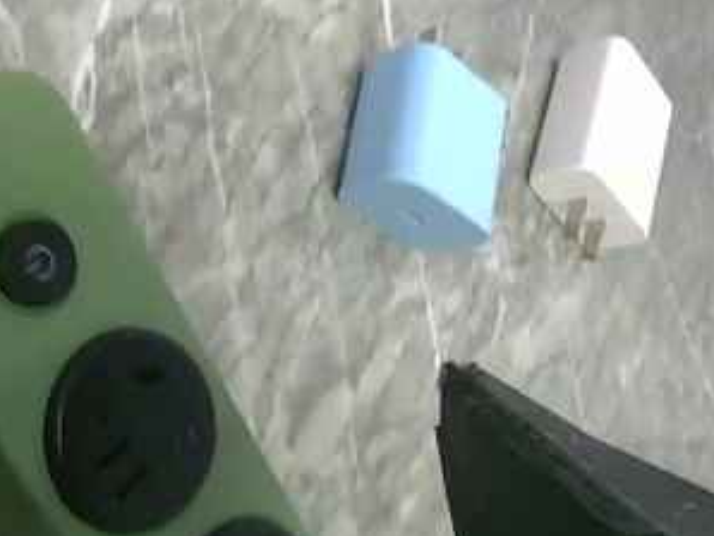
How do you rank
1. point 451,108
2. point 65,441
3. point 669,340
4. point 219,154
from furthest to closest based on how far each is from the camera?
point 669,340, point 451,108, point 219,154, point 65,441

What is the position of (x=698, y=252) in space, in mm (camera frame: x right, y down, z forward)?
(145, -7, 429)

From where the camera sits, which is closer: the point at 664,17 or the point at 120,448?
the point at 120,448

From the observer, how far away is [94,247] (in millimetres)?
163

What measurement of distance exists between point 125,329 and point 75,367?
0.044 ft

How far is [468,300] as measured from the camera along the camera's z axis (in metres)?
0.297

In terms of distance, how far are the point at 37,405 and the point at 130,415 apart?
18mm

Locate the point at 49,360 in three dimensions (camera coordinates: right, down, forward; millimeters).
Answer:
(-52, 16, 153)

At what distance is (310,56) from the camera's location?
0.834ft

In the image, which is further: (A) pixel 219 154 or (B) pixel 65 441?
(A) pixel 219 154

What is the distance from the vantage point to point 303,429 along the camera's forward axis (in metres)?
0.237

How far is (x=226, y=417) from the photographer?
0.601ft

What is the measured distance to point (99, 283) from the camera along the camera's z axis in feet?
0.534

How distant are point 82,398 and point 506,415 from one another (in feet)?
0.240

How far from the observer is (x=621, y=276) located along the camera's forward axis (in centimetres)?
37.4

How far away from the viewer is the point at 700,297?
42.6cm

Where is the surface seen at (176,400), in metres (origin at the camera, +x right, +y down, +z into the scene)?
(-0.033, 0.025, 0.170)

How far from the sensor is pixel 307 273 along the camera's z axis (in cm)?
24.5

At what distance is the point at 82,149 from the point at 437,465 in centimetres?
15.5

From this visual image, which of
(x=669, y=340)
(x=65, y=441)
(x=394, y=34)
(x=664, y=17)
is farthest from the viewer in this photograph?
(x=664, y=17)

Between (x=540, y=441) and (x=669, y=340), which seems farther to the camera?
(x=669, y=340)

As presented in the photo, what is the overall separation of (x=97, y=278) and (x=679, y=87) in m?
0.337

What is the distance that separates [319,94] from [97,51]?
0.072 m
